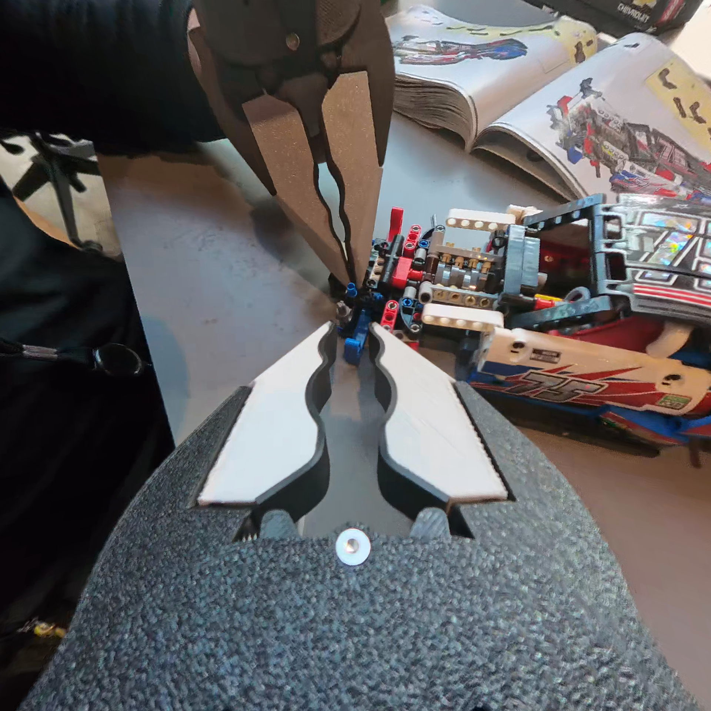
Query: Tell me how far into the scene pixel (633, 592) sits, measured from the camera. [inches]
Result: 5.3 in
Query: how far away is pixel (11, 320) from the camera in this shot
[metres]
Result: 0.177 m
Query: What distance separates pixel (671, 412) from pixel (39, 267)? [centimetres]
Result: 37.6 cm
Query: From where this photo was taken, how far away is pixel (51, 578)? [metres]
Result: 0.199 m
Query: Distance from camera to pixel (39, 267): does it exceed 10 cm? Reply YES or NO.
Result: YES
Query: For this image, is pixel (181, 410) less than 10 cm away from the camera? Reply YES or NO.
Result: NO
